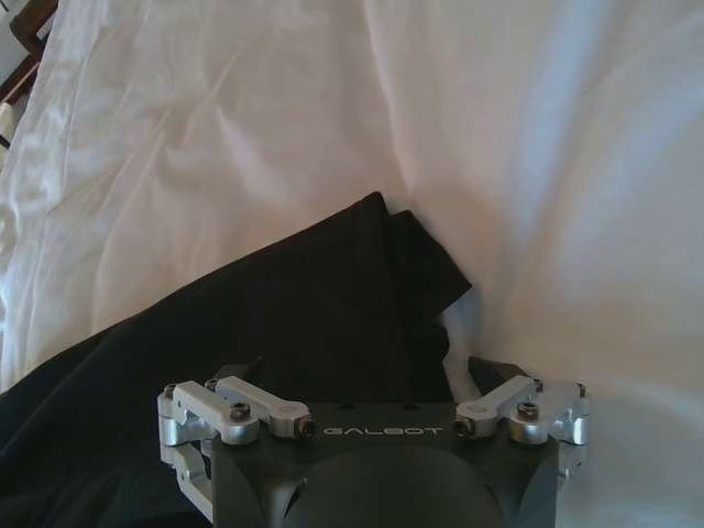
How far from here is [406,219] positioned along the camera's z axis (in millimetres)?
232

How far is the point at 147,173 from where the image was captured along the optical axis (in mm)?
396

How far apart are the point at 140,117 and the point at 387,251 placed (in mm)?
370

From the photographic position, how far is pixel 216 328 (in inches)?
10.59

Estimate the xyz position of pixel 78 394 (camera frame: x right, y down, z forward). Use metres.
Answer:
(-0.182, 0.086, 0.291)

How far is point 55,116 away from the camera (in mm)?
613

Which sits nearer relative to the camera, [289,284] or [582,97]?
[582,97]

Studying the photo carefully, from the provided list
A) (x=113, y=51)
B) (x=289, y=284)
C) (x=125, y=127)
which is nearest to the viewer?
(x=289, y=284)

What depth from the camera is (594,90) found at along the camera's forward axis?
18.9 centimetres

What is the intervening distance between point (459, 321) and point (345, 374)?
60 mm

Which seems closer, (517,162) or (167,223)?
(517,162)

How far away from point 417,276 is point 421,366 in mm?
45

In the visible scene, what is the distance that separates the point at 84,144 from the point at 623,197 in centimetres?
54.3

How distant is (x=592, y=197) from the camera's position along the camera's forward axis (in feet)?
0.582

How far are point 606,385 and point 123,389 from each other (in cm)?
27.7

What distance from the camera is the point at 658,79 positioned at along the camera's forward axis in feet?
0.573

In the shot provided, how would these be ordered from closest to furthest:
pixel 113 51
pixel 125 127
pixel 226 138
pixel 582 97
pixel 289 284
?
1. pixel 582 97
2. pixel 289 284
3. pixel 226 138
4. pixel 125 127
5. pixel 113 51

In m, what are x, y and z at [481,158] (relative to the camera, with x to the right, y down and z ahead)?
(0.067, -0.055, 0.216)

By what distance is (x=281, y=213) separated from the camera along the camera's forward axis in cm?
29.5

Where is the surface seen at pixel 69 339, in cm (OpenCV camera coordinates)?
(-23.8, 6.2, 36.7)

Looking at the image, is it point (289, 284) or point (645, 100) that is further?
point (289, 284)

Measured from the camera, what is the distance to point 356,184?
265mm

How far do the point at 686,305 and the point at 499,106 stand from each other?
4.88 inches
